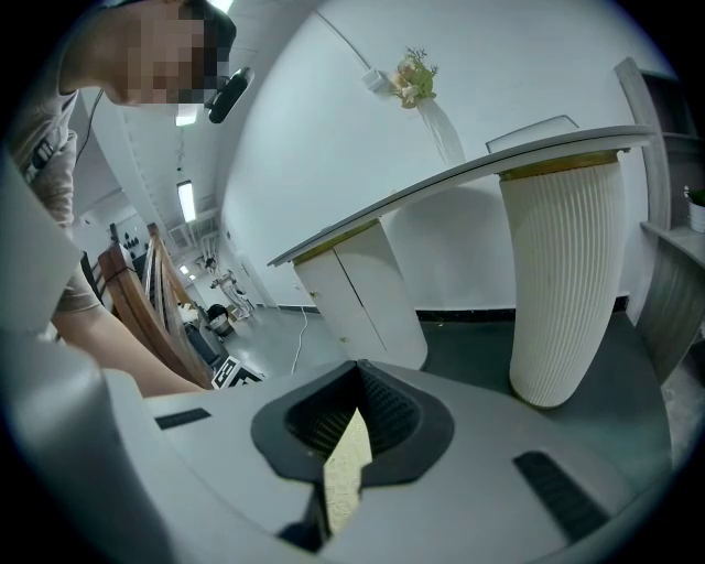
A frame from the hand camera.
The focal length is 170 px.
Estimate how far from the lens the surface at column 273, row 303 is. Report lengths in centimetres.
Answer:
Estimated at 305.9 cm.
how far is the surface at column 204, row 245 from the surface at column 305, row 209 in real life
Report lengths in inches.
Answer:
Just about 169.4 in.
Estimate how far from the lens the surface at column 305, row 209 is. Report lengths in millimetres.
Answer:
That's 1208 mm.
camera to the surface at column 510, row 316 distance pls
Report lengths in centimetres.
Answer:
Roughly 69.1 cm from the viewpoint.
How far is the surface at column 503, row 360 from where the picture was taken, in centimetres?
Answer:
56.1 cm or so.
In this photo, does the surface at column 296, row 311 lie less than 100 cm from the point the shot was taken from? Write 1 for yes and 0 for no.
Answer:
0
